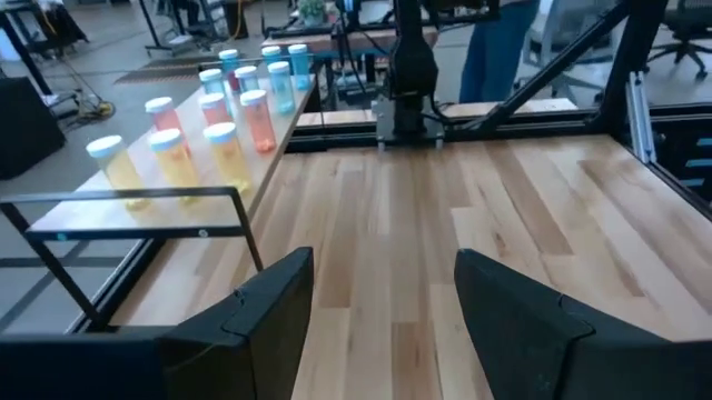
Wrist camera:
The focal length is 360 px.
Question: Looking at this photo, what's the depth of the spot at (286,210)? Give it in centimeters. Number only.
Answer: 54.8

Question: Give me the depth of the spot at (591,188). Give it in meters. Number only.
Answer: 0.526

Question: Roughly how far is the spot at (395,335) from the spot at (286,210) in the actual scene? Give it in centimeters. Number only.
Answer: 26.7

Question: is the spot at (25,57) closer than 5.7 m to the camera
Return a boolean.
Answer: true

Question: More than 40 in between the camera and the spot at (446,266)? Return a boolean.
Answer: false

